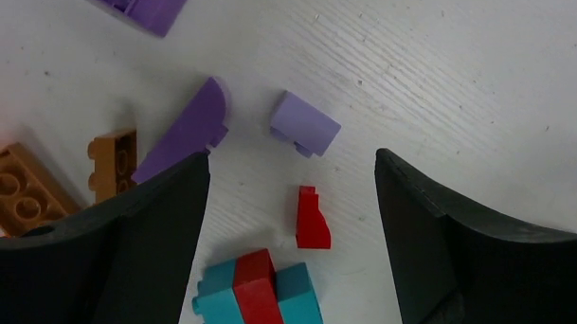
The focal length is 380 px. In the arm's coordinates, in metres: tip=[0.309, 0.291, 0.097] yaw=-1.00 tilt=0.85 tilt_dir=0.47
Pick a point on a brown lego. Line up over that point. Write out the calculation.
Brown lego: at (34, 201)
Spot straight below the gripper: (283, 139)
Offset right in the image ≈ -0.132 m
Offset up in the image ≈ -0.028 m
Image right, in the arm's axes = (cos(yaw), sin(yaw)) = (cos(-1.00), sin(-1.00)) = (0.540, -0.841)
Image up, in the arm's axes = (-sin(yaw), cos(yaw)) = (0.841, 0.540)
Move = offset right × image right + offset up × image up = -0.132 × (0.540, -0.841) + (-0.028) × (0.841, 0.540) = (-0.095, 0.096) m
New position = tip + move = (0.309, 0.291) + (-0.095, 0.096) = (0.214, 0.387) m
Length of the move = √((-0.095)² + 0.096²) = 0.135 m
Already lined up (within 0.02 m)? 0.135 ≥ 0.02, so no
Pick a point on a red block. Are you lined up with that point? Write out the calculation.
Red block: at (256, 273)
Spot straight below the gripper: (283, 139)
Offset right in the image ≈ -0.017 m
Offset up in the image ≈ -0.069 m
Image right, in the arm's axes = (cos(yaw), sin(yaw)) = (cos(-1.00), sin(-1.00)) = (0.540, -0.841)
Image up, in the arm's axes = (-sin(yaw), cos(yaw)) = (0.841, 0.540)
Move = offset right × image right + offset up × image up = -0.017 × (0.540, -0.841) + (-0.069) × (0.841, 0.540) = (-0.067, -0.023) m
New position = tip + move = (0.309, 0.291) + (-0.067, -0.023) = (0.242, 0.268) m
Length of the move = √((-0.067)² + (-0.023)²) = 0.071 m
Lined up (within 0.02 m)? 0.071 ≥ 0.02, so no
